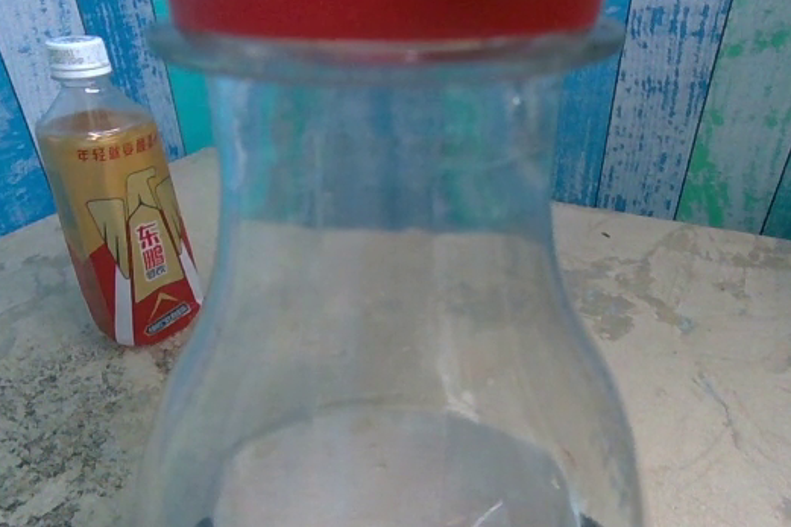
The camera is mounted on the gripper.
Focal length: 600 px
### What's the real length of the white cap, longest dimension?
About 0.030 m.

